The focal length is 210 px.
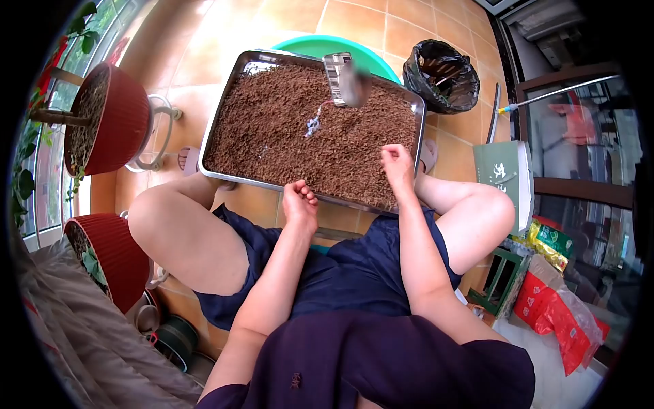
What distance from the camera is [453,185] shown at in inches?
19.01

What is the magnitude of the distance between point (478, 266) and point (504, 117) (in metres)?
0.92

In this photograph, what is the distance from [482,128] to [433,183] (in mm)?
637

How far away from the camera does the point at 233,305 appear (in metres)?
0.32

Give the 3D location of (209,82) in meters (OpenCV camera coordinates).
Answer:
(-0.478, -0.507, 0.620)

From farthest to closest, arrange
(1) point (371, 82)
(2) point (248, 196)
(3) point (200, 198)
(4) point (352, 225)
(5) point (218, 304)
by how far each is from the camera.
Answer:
(4) point (352, 225), (2) point (248, 196), (1) point (371, 82), (3) point (200, 198), (5) point (218, 304)

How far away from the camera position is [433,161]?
29.59 inches

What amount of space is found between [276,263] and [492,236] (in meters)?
0.44

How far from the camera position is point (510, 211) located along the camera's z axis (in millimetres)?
332

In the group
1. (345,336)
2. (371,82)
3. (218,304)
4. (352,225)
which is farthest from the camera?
(352,225)

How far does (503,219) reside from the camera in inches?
13.06

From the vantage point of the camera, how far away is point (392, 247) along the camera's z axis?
1.445ft

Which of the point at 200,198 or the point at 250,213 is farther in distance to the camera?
the point at 250,213

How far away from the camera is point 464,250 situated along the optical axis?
368 mm

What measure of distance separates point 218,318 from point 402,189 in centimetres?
44.6

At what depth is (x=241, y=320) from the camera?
1.002ft

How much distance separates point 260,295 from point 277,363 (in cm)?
14.1

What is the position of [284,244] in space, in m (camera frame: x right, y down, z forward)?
(-0.081, 0.063, 0.375)

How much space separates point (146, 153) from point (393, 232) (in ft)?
3.16

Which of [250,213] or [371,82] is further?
[250,213]

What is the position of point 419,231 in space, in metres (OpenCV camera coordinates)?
(0.177, 0.042, 0.386)

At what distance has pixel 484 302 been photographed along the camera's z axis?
0.74 metres

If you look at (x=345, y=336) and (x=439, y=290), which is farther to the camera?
(x=439, y=290)
